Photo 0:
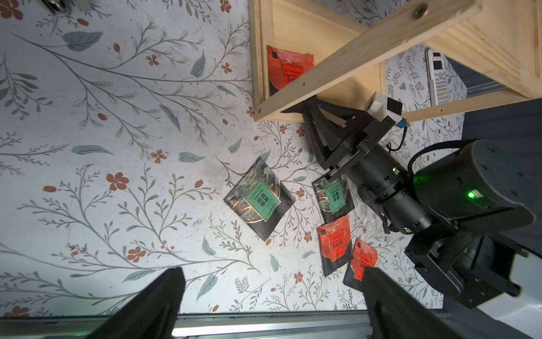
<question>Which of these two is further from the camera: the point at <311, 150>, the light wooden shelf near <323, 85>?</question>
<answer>The point at <311, 150>.</answer>
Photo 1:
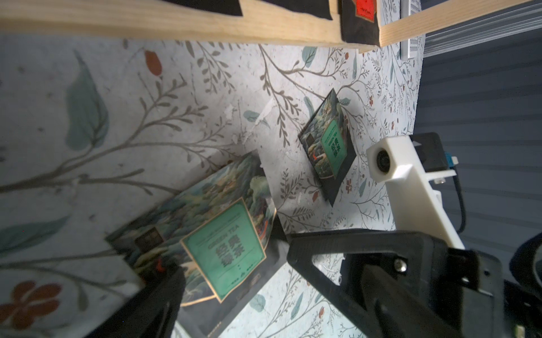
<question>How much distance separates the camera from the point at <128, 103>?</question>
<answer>The point at <128, 103> sits about 8 cm away.</answer>
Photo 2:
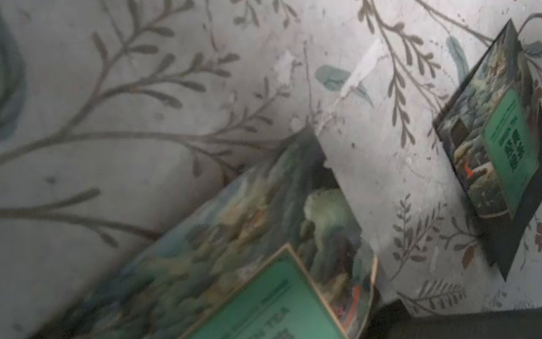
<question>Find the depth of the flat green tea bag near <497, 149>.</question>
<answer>About 17 cm.</answer>
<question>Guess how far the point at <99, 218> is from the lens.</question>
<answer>That's 10 cm.</answer>
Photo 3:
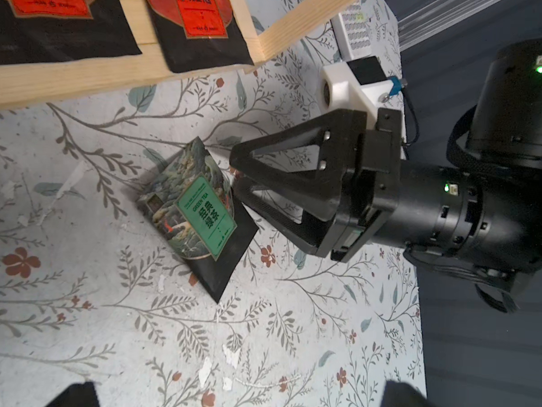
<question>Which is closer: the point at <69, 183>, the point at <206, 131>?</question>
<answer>The point at <69, 183>, I think.</answer>
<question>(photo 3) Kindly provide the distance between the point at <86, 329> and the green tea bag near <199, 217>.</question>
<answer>Close to 9 cm.</answer>
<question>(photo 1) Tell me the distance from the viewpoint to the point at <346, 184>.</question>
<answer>Around 24 cm.</answer>
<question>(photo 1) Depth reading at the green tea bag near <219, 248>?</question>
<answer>It's 11 cm away.</answer>
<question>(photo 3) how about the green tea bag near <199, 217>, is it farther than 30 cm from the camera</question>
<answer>No.</answer>
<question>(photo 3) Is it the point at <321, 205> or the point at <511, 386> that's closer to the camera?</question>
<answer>It's the point at <321, 205>.</answer>
